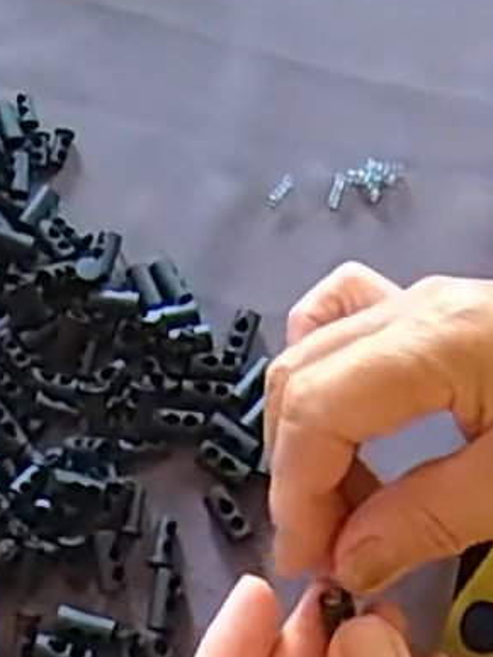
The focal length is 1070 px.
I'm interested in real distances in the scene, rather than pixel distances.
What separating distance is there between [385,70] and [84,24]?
5.02 inches

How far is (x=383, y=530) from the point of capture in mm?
293

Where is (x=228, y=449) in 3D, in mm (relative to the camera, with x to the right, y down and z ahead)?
(-6, 40, 364)

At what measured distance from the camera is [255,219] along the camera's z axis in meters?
0.407

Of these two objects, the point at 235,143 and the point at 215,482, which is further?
the point at 235,143

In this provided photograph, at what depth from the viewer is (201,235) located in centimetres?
40.1

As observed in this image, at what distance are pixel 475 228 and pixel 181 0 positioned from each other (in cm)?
15.6

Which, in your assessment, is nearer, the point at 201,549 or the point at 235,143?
the point at 201,549

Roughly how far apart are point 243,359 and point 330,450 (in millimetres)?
99

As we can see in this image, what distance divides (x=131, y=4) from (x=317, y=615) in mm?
267

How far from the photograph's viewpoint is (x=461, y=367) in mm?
275

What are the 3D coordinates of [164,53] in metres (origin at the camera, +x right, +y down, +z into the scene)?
(-0.034, -0.115, 0.438)

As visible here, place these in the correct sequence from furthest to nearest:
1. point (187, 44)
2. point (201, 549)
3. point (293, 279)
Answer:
1. point (187, 44)
2. point (293, 279)
3. point (201, 549)

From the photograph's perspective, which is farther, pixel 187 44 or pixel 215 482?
pixel 187 44

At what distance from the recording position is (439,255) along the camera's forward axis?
412 millimetres

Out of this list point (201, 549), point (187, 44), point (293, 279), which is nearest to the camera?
point (201, 549)

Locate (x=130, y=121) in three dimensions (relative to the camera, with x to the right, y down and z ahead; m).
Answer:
(-0.047, -0.083, 0.423)

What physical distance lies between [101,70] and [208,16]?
5.4cm

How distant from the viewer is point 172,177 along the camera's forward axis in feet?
1.351

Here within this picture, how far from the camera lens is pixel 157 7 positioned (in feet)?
1.461

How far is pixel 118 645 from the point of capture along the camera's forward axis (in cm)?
33.7

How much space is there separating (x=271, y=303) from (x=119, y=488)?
0.285 feet

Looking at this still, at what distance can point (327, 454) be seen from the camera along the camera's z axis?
0.283 meters
